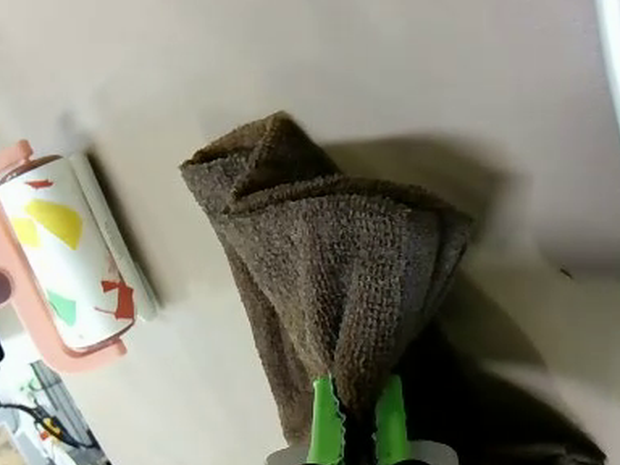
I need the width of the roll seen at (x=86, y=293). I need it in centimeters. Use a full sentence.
Width-wise, the roll seen at (x=86, y=293) comes in at 4 centimeters.
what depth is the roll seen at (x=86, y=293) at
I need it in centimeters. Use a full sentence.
In camera coordinates, the roll seen at (x=86, y=293) has a depth of 31 centimeters.
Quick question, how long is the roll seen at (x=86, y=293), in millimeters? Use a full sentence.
The estimated length of the roll seen at (x=86, y=293) is 101 millimeters.
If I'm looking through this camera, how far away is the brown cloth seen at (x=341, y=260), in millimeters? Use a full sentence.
Looking through the camera, the brown cloth seen at (x=341, y=260) is about 131 millimeters away.
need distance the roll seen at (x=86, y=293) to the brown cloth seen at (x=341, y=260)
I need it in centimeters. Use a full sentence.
A straight line from the roll seen at (x=86, y=293) to the brown cloth seen at (x=341, y=260) would be 20 centimeters long.
